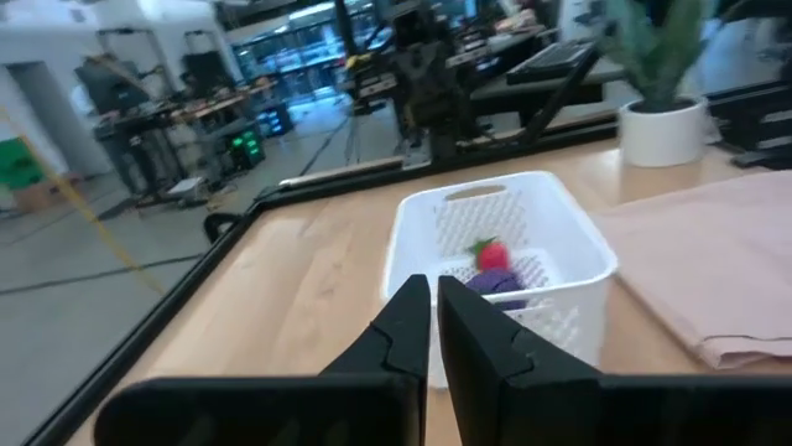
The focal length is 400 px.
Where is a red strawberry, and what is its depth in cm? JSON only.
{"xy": [490, 252], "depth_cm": 38.0}
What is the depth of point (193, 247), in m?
2.777
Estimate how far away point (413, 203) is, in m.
0.401
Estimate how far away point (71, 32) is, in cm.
392.0
